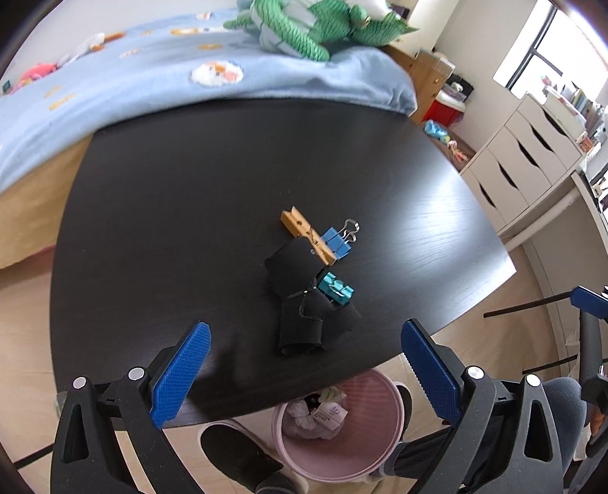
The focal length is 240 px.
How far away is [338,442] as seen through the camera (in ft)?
1.20

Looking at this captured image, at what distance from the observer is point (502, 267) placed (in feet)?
0.86

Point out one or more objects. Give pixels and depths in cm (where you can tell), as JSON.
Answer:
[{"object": "dark table", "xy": [188, 213], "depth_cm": 19.0}, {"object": "wooden clothespin", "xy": [308, 234]}, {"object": "teal binder clip", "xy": [336, 289], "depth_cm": 17.6}, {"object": "blue binder clip", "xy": [337, 243], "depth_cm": 20.0}]

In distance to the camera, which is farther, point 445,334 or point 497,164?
point 497,164

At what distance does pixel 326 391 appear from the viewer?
438mm

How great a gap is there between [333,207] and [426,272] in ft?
0.38

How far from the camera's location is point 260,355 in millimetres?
149

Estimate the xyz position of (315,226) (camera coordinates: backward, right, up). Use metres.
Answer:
(-0.213, 0.011, 0.019)

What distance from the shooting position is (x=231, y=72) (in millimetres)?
280

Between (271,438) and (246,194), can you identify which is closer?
(246,194)

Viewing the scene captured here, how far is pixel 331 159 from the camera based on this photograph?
0.880 ft

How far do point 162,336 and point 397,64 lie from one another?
0.62m

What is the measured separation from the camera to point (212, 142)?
0.24m

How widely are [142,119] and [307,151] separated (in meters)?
0.25

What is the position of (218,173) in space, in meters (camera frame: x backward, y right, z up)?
(-0.220, -0.086, 0.075)

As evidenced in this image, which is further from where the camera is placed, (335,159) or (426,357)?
(335,159)

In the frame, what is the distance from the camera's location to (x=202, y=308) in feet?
0.51

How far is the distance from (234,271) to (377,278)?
12.2cm
